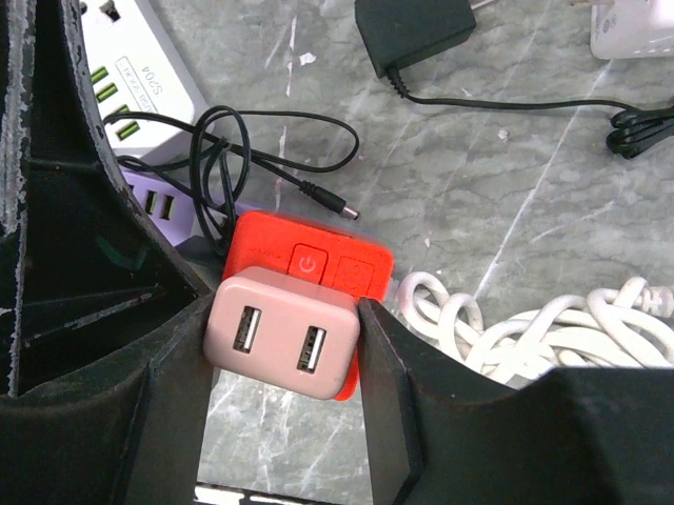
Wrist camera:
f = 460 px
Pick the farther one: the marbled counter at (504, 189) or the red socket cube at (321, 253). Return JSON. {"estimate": "marbled counter"}
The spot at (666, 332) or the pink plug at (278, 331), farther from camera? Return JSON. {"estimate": "spot at (666, 332)"}
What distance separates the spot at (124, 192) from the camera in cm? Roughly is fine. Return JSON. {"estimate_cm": 11}
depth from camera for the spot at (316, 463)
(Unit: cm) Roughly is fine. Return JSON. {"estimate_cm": 27}
